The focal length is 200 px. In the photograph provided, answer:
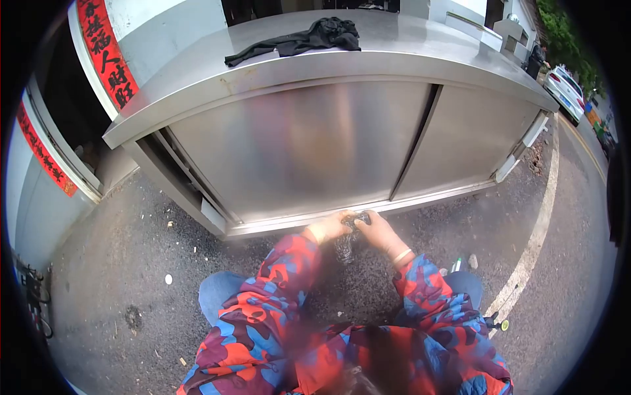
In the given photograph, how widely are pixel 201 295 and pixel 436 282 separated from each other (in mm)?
507

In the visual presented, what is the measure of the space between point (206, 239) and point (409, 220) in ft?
3.567

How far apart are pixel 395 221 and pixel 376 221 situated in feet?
1.739

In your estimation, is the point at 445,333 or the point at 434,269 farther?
the point at 434,269

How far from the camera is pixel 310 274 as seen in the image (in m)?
0.390

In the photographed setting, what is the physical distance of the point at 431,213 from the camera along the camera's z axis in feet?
3.083

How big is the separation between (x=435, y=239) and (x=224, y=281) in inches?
37.07

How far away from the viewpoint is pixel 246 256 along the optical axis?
2.985 feet

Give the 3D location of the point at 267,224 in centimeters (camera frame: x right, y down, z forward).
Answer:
(-19.1, 11.2, 78.0)

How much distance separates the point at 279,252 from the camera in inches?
17.07

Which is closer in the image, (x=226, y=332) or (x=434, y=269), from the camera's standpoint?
(x=226, y=332)

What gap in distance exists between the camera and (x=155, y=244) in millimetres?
985

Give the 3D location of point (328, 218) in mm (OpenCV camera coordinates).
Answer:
(32, 54, 493)

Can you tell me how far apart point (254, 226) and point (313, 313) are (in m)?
0.443

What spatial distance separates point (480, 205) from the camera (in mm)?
932

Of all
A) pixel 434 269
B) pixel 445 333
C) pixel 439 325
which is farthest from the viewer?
pixel 434 269

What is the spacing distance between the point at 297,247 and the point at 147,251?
1.238 metres

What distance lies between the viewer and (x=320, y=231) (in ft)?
1.522

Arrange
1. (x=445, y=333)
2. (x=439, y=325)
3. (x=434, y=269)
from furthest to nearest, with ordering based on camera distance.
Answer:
1. (x=434, y=269)
2. (x=439, y=325)
3. (x=445, y=333)

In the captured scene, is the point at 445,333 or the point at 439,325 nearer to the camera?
the point at 445,333

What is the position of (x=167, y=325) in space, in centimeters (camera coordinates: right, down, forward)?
(-81.3, 71.2, 70.4)

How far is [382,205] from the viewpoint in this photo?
76.9 centimetres

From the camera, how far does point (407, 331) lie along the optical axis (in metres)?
0.212
